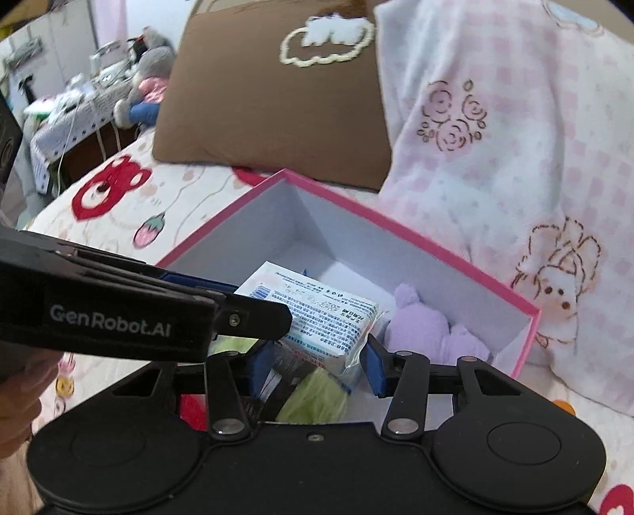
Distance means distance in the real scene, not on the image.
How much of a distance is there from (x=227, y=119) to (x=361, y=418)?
487mm

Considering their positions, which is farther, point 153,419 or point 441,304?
point 441,304

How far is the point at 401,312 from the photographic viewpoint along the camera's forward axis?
0.888 feet

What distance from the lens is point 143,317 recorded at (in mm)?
64

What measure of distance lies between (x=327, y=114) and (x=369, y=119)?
61mm

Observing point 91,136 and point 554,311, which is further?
point 91,136

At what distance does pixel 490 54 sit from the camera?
0.171m

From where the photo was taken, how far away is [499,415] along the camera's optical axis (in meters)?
0.052

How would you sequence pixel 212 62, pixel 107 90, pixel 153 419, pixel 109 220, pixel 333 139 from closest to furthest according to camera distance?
pixel 153 419 → pixel 333 139 → pixel 212 62 → pixel 109 220 → pixel 107 90

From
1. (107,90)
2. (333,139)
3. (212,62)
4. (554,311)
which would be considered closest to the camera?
(554,311)

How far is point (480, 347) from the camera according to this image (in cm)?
24.1

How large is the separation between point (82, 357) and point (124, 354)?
37.4cm

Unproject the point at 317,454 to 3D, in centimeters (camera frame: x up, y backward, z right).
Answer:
(-3.4, -4.9, 0.0)

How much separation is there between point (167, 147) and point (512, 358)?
0.690 meters

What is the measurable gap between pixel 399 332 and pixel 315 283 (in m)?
0.138

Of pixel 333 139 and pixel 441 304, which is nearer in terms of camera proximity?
pixel 441 304

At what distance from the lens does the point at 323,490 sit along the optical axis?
0.040 metres

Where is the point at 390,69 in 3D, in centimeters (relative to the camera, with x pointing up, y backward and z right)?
(22.1, -25.6, 8.1)

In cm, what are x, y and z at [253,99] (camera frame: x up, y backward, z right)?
(27.7, -40.1, -9.8)

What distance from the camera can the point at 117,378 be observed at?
0.283m

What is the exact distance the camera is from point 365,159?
357 millimetres

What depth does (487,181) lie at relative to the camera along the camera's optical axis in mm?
228

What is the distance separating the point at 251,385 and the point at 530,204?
0.828 feet
